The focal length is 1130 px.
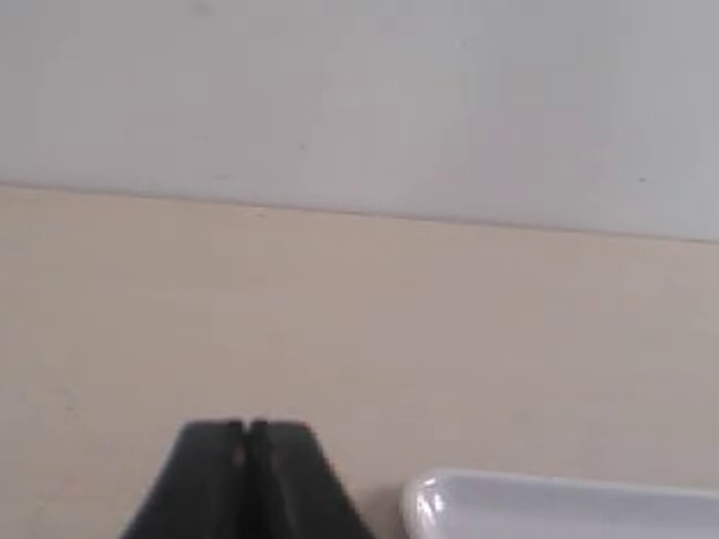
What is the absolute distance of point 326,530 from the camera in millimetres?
94

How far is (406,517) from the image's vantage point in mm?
463

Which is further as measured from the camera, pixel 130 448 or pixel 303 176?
pixel 303 176

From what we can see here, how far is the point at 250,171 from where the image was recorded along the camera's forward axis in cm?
70.8

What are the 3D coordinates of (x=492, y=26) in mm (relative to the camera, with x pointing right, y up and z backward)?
(80, 148, -696)

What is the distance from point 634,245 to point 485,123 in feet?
0.488

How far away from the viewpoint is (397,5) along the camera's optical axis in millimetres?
672

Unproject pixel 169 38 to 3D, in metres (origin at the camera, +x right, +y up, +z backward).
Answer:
(-0.110, 0.135, -0.647)

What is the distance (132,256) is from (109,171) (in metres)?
0.082

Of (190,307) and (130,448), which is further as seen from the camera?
(190,307)

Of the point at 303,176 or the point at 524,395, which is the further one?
the point at 303,176

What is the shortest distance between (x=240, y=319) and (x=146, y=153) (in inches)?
5.93

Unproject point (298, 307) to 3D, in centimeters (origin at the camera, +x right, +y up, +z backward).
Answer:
(-3.3, -2.1, -61.5)

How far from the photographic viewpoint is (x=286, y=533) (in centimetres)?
9.3

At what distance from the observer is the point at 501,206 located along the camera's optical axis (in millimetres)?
771

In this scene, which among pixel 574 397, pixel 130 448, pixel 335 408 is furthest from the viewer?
pixel 574 397

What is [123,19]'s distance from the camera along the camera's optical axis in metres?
0.634

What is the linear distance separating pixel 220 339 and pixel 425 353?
0.361 feet

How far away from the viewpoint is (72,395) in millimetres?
497

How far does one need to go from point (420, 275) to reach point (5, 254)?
9.62 inches

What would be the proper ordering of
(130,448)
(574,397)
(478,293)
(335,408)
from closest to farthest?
(130,448) < (335,408) < (574,397) < (478,293)

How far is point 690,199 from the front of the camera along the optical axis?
0.806 meters

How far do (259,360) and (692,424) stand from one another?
0.723 ft
